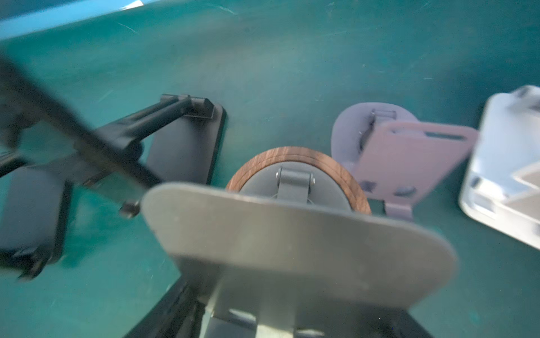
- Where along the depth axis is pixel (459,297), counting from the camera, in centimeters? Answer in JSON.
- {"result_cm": 14.3}
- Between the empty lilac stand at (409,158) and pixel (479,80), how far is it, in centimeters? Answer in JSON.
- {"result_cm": 14.7}
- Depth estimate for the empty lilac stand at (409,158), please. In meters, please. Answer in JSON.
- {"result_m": 0.121}
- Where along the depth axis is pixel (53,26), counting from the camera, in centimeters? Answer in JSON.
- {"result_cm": 27.9}
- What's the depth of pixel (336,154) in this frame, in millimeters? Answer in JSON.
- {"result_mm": 180}
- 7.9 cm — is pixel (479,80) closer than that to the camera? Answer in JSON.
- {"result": false}
